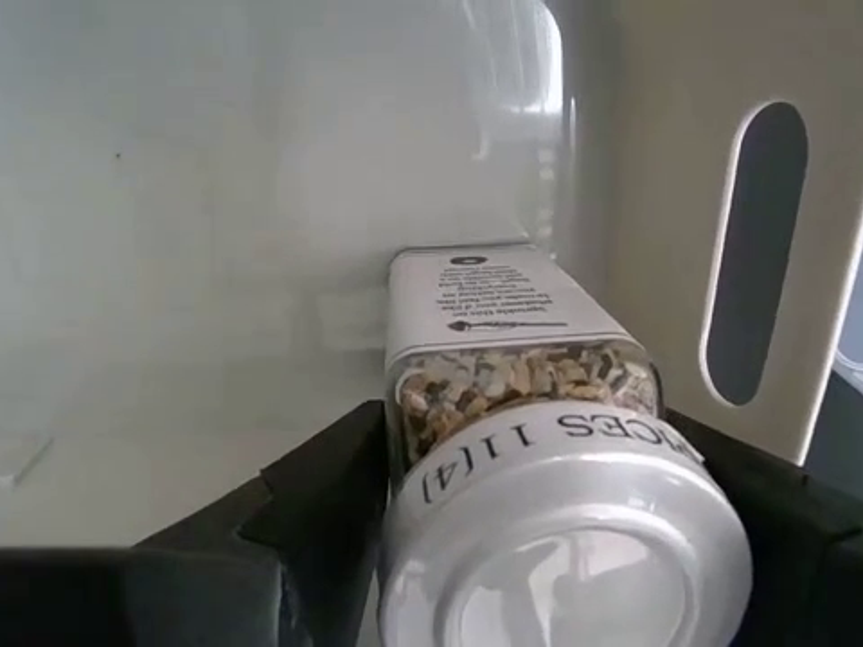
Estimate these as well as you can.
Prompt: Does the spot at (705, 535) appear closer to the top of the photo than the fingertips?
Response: No.

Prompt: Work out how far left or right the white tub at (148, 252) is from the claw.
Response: Left 8.9 centimetres.

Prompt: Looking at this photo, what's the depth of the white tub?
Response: 14.8 centimetres.

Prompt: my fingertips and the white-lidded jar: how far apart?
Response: 4.2 centimetres.

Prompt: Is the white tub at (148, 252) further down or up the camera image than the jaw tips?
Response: Up.

